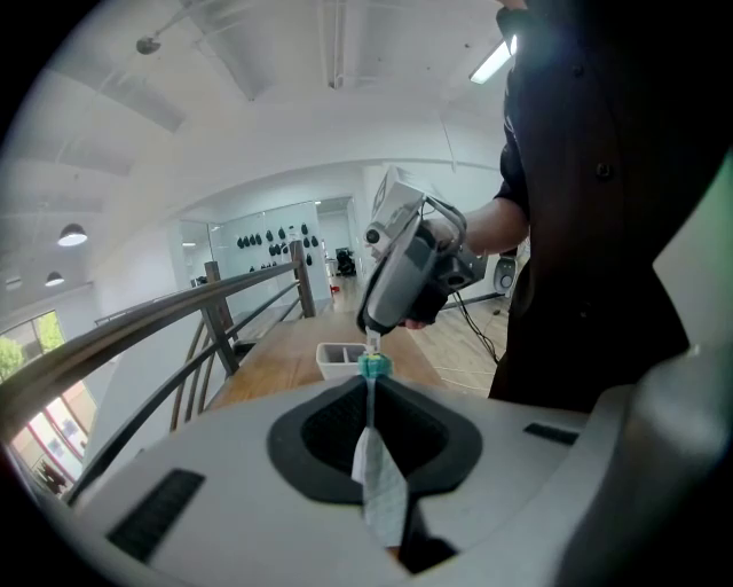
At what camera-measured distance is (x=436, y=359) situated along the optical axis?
165.6 centimetres

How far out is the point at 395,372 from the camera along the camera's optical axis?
416 mm

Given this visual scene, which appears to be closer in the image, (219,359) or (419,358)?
(419,358)

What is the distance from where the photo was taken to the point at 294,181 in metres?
3.032

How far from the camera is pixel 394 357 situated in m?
0.482

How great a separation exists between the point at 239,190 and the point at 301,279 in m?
1.615

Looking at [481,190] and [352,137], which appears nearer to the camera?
[352,137]

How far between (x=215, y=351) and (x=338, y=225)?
656.4 centimetres

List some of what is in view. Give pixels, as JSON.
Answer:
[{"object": "teal zipper slider", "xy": [375, 365]}, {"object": "zipper pouch", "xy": [381, 487]}]

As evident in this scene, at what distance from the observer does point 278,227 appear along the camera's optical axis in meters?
3.669

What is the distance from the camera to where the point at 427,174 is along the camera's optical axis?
6.703ft

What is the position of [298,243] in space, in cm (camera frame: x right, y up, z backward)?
(-88.7, 59.4, -207.6)

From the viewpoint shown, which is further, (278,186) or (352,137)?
(278,186)

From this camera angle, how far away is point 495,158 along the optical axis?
2006 millimetres

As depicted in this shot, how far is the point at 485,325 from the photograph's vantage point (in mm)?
2107

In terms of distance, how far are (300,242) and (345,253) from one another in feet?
14.887

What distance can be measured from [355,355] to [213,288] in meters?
0.642

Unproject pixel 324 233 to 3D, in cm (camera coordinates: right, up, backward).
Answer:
(-169.0, 223.2, -648.0)
